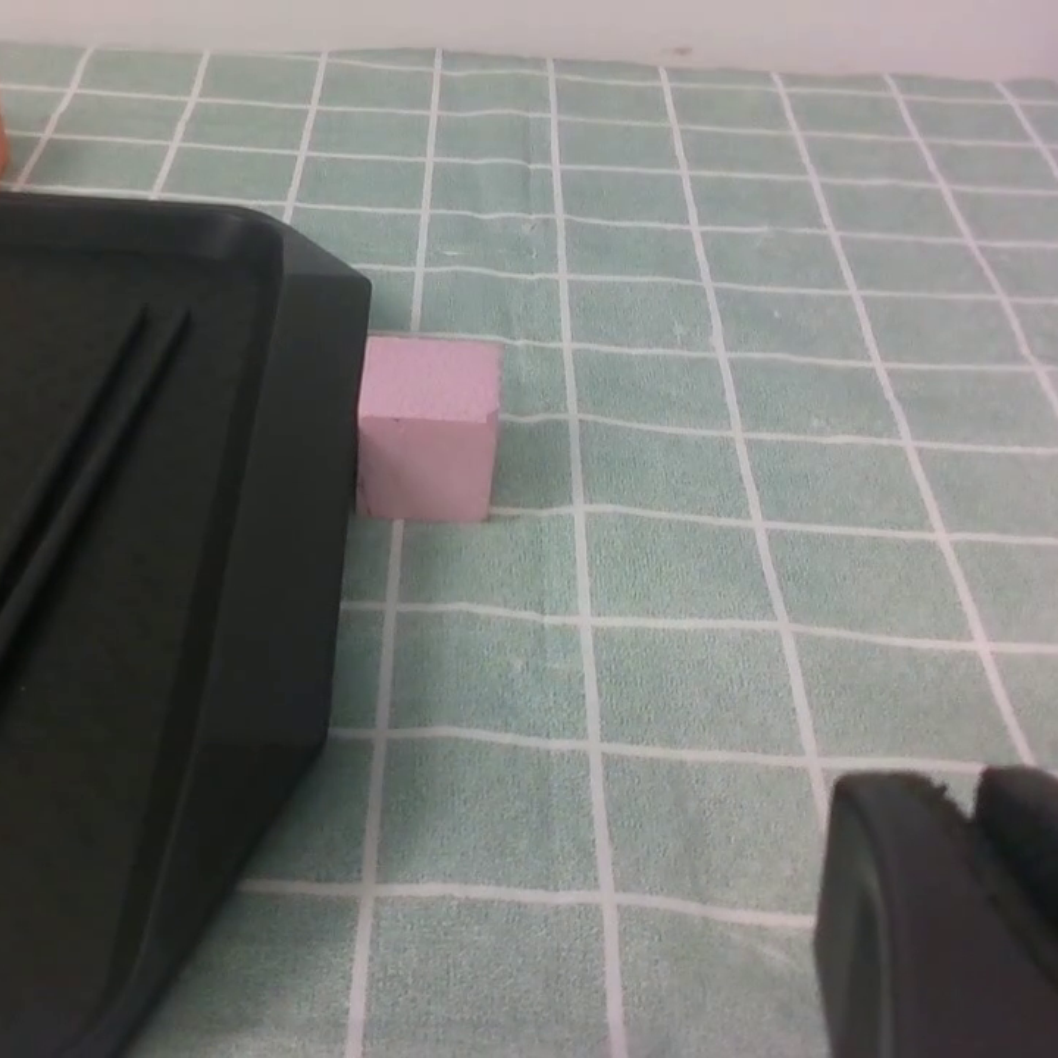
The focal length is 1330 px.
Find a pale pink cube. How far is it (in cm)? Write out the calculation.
Location: (425, 431)
Edges: (423, 520), (432, 338)
Size in pixels = √((432 - 423)² + (520 - 338)²) = 182 px
Physical size ≈ 4.8 cm
Distance = focal length × physical size / size in pixels = 1330 × 4.8 / 182 = 35.1 cm
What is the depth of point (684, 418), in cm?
38.6
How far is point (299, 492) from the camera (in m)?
0.313
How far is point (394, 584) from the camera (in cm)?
33.0
